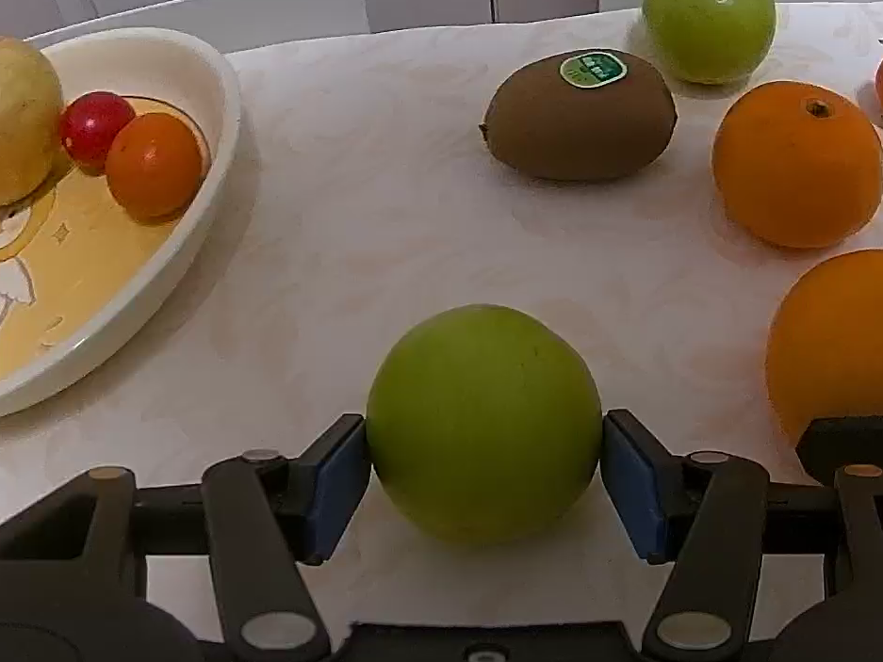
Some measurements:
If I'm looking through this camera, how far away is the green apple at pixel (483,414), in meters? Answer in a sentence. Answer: From the viewpoint of this photo, the green apple at pixel (483,414) is 0.130 meters away.
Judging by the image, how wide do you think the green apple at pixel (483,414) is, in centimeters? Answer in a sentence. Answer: The green apple at pixel (483,414) has a width of 4.8 centimeters.
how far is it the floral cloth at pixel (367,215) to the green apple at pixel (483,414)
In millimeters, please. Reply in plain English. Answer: Straight-line distance, the floral cloth at pixel (367,215) to the green apple at pixel (483,414): 124 millimeters.
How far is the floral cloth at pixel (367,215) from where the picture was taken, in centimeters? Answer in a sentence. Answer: The camera sees the floral cloth at pixel (367,215) at a depth of 23.9 centimeters.
